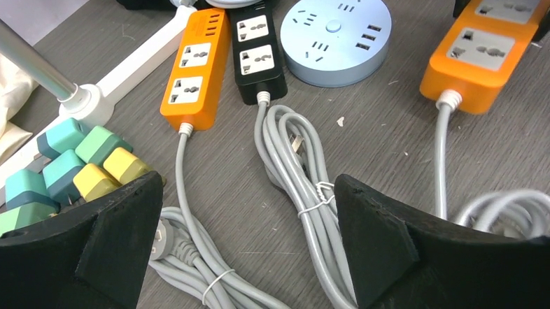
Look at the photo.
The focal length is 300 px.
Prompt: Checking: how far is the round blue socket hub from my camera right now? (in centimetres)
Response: around 29.8 centimetres

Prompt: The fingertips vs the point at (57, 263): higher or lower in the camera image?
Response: higher

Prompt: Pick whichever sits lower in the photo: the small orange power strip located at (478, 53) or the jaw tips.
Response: the jaw tips

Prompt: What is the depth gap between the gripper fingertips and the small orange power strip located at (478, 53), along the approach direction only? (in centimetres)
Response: around 10.1 centimetres

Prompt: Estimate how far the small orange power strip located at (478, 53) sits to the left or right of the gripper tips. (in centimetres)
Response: right by 16.1 centimetres

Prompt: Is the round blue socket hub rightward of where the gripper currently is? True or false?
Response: true

